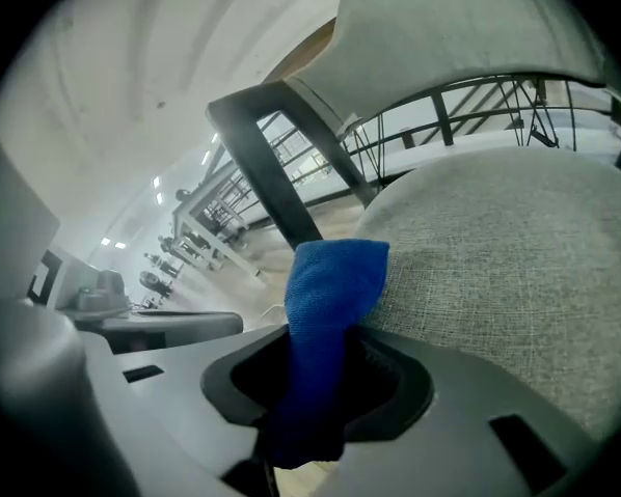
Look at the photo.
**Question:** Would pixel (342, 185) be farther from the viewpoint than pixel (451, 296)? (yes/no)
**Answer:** Yes

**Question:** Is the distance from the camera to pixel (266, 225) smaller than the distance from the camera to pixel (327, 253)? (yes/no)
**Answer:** No

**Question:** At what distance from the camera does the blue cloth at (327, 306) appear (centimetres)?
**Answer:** Estimated at 8.8 centimeters.

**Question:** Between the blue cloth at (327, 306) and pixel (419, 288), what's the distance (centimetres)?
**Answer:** Best guess: 6.2 centimeters.

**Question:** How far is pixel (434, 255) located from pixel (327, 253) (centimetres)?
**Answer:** My estimate is 8.0 centimeters.

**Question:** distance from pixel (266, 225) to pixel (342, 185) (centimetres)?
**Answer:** Just about 113.8 centimeters.

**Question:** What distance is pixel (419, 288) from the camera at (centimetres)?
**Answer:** I'd estimate 9.0 centimeters.

